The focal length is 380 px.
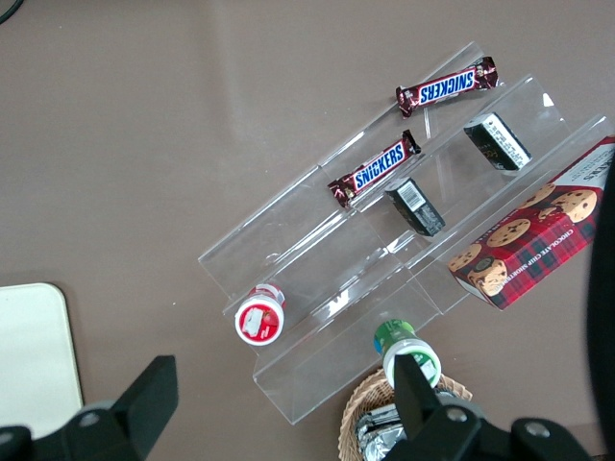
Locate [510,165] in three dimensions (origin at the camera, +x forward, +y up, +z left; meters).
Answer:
(0.432, 0.070, -0.222)

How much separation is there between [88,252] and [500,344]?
651 millimetres

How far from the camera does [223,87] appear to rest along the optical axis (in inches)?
22.15

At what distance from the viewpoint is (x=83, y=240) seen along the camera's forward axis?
1.900ft

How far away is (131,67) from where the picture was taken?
1.828ft

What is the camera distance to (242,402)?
609 mm

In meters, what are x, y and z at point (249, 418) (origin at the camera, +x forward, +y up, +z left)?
(0.612, -0.305, 0.102)

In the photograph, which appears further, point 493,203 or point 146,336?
point 146,336

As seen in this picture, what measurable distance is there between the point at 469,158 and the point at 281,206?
293mm

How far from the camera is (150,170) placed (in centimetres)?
57.1

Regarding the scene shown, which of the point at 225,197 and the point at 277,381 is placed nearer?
the point at 277,381

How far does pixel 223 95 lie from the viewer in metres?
0.564

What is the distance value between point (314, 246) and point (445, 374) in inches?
11.48

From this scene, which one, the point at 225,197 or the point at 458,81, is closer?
the point at 458,81

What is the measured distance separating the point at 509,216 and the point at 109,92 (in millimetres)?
568

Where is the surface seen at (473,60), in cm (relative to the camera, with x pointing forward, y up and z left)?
(56.2, 24.6, -23.4)

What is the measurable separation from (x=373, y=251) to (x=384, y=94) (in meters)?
0.236

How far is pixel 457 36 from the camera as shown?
56.2 centimetres

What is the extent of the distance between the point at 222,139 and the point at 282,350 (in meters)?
0.317

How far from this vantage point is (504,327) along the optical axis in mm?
601

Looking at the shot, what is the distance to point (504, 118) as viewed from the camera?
52.7cm
